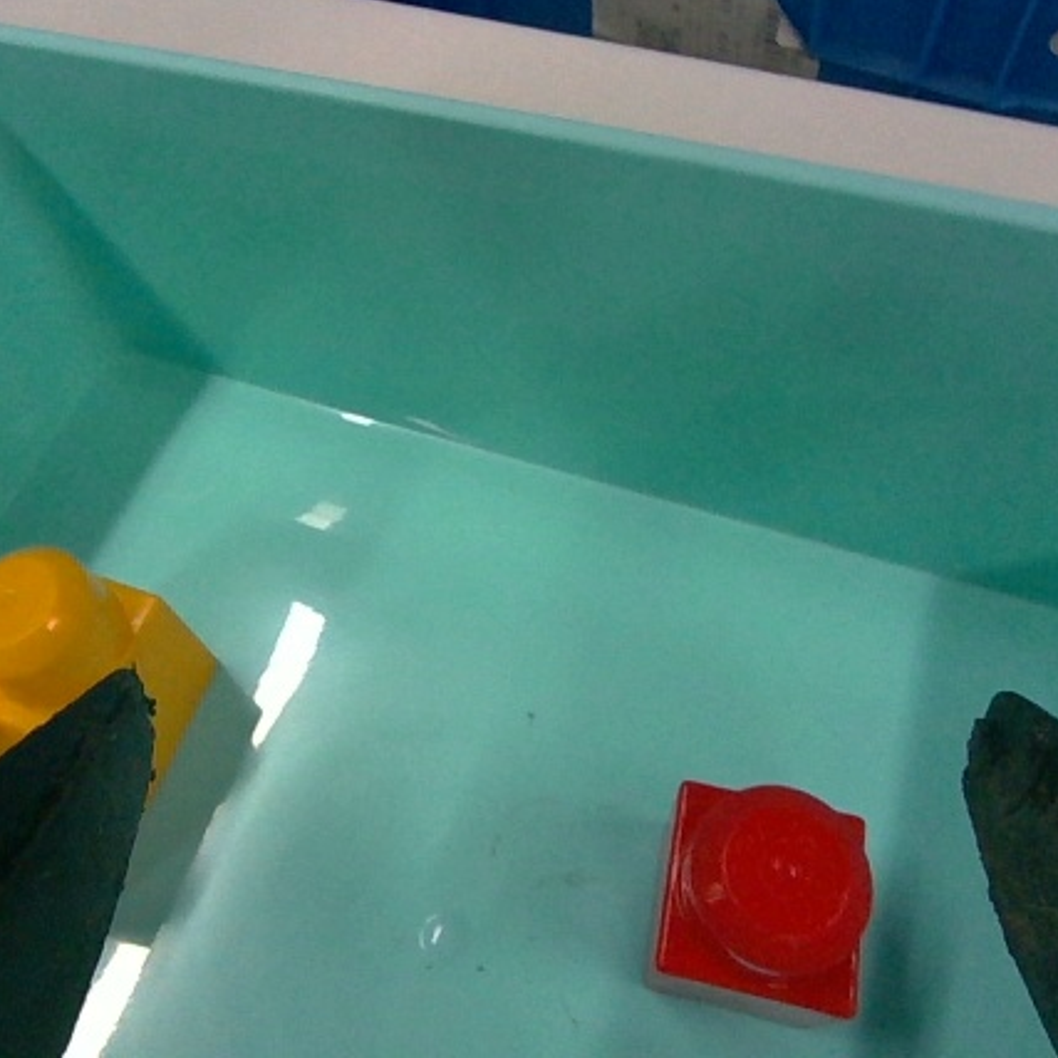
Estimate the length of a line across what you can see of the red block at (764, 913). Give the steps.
True size: about 3.4 cm
Edge pixels: (753, 997), (783, 786)
Size in pixels = sqrt((783 - 753)^2 + (997 - 786)^2) = 213 px
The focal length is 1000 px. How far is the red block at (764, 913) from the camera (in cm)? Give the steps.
Distance = focal length * true size / size in pixels = 1000 * 3.4 / 213 = 16.0 cm
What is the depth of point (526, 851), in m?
0.206
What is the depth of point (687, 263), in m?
0.177
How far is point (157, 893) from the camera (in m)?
0.209
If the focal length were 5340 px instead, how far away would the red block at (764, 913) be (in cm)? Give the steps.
Distance = focal length * true size / size in pixels = 5340 * 3.4 / 213 = 85.2 cm
